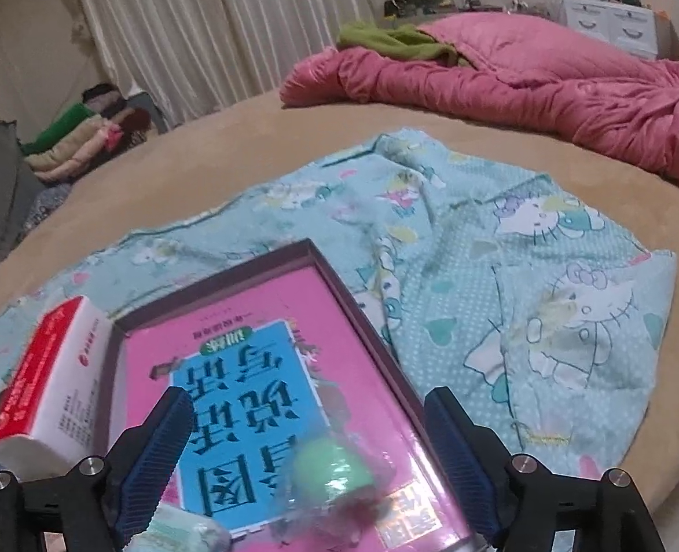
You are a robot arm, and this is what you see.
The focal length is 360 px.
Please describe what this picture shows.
A two-jawed gripper is positioned above a dark-rimmed tray holding a pink book or printed sheet with Chinese characters and several small items, with light blue cartoon-cat fabric and pink bedding on a tan surface behind it.

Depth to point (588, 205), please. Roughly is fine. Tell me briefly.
I'd say 327 mm.

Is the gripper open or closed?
It is open.

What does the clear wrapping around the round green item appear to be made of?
Thin transparent plastic

